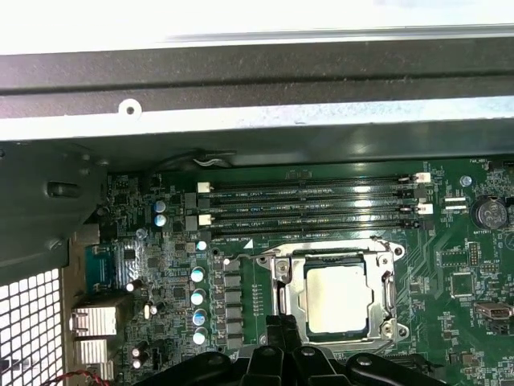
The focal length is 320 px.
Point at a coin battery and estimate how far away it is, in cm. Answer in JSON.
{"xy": [489, 212], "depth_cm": 21.7}
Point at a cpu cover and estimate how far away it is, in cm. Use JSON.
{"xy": [293, 298], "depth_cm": 21.1}
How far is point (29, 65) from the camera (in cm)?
6.8
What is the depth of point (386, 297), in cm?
21.4
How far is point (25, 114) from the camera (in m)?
0.07
